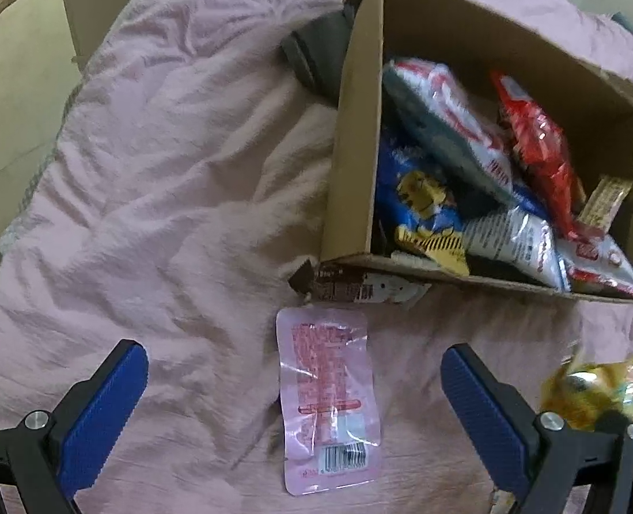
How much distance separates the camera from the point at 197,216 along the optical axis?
21.2 centimetres

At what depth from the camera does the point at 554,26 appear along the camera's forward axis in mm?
612

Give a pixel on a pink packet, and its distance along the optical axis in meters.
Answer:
(329, 393), 0.197 meters

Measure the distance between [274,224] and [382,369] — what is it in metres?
0.115

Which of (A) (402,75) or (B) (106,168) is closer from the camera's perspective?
(A) (402,75)

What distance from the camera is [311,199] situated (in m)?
0.245

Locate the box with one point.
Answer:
[349,146]

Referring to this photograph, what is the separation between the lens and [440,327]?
0.762ft

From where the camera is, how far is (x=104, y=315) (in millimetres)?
174

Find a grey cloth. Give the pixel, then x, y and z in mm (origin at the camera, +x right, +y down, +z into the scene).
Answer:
[320,48], at (6, -186, 280)

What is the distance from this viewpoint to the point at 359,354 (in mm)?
211

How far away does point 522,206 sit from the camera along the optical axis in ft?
0.682

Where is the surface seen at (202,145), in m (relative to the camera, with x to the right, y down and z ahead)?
(-0.083, -0.081, 0.241)

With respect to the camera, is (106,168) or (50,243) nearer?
(50,243)

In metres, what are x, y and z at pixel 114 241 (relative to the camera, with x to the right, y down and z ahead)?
(-0.117, -0.008, 0.182)

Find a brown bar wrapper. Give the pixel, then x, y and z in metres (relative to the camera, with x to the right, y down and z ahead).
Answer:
(349, 287), at (0.019, 0.018, 0.206)

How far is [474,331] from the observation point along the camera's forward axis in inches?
9.36

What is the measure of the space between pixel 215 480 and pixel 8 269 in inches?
7.11

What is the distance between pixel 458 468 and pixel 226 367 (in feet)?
0.544

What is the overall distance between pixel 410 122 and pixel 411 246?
0.236 feet

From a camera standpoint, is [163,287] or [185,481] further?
[163,287]
